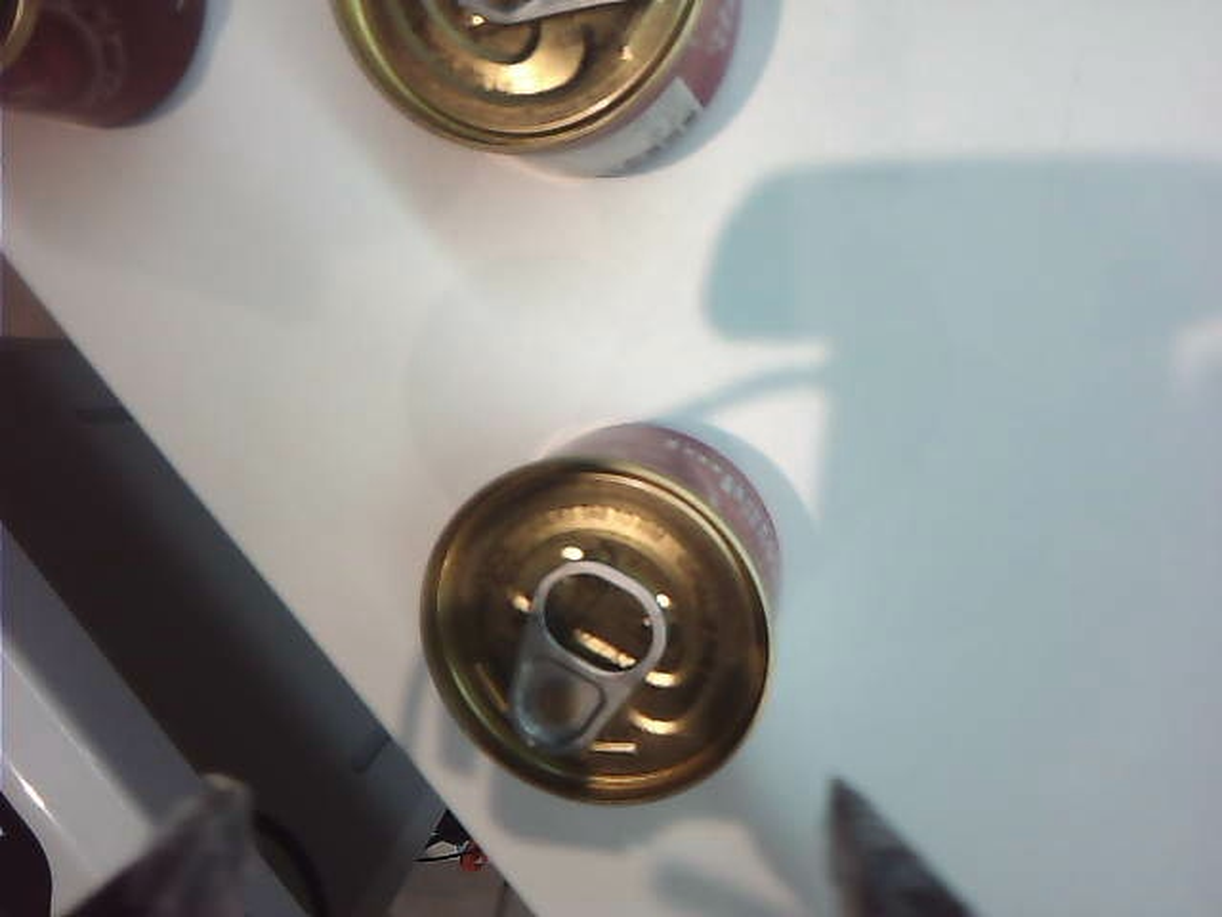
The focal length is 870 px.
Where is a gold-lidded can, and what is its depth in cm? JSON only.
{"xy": [600, 587], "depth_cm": 12.5}
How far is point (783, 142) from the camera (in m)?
0.145
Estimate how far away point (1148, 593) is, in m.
0.145
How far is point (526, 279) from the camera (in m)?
0.160
